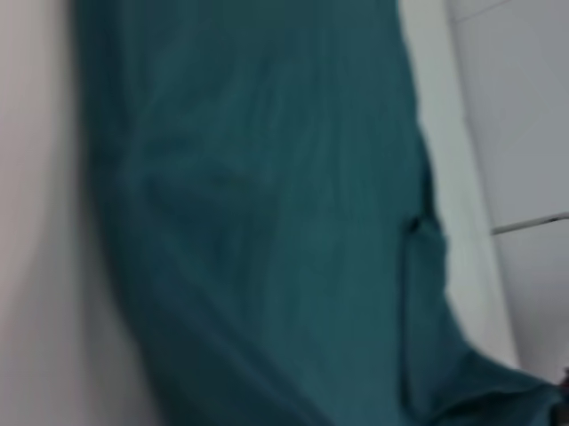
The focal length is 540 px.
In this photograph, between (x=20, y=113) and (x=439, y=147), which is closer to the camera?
(x=20, y=113)

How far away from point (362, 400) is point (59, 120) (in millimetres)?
266

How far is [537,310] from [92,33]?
0.78m

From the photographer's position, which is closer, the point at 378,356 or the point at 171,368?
the point at 171,368

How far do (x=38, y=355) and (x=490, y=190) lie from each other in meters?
0.83

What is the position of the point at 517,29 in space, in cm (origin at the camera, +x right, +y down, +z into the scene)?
(39.1, -30.6, 89.3)

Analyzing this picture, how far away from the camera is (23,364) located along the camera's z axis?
0.18 meters

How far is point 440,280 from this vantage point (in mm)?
559

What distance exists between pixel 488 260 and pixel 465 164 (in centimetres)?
16.2

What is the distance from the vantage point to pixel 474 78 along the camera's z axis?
0.93 m

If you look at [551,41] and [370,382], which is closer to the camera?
[370,382]

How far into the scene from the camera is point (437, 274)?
0.56 meters

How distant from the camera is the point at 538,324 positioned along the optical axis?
82.2cm

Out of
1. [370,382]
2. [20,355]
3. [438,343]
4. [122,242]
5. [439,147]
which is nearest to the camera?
[20,355]

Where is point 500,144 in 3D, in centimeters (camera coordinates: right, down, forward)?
(36.1, -11.8, 88.9)

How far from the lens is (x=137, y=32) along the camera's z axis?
0.26 metres

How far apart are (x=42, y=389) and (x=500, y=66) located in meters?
0.90

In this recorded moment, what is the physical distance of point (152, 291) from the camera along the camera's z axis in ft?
0.74

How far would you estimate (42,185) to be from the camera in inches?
8.07

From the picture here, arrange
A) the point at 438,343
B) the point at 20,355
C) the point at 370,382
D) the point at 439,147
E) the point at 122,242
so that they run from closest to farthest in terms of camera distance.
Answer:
the point at 20,355, the point at 122,242, the point at 370,382, the point at 438,343, the point at 439,147

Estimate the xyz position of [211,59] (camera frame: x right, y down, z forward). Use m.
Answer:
(-0.039, -0.092, 0.315)

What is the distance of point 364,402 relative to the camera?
37.2 cm

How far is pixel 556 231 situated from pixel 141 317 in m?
0.77
